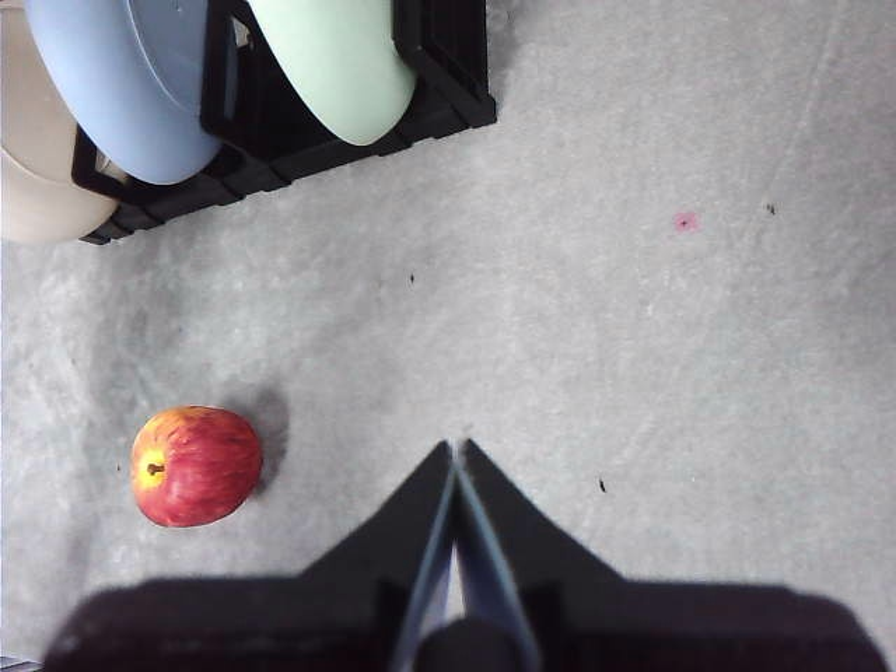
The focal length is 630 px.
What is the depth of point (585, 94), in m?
0.340
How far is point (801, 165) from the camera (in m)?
0.281
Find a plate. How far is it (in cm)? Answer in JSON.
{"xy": [340, 62], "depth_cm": 27.4}
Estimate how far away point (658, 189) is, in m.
0.312
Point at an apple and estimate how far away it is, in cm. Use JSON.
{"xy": [198, 454], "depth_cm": 37.5}
